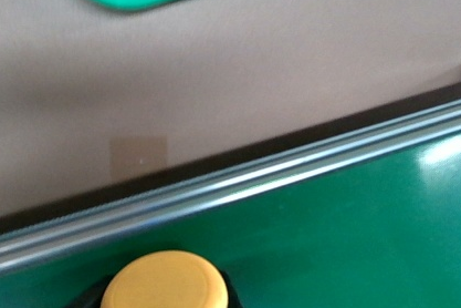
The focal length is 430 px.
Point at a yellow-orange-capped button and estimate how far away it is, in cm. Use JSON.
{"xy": [165, 305], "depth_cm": 12.4}
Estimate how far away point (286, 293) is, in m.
0.17
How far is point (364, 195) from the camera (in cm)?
16.9
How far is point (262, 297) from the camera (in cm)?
17.4
